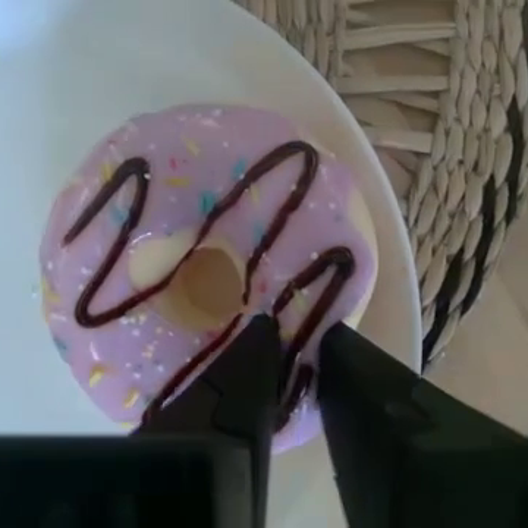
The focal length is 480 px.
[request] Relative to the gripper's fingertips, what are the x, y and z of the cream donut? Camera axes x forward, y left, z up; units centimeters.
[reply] (-0.4, 2.1, 2.5)
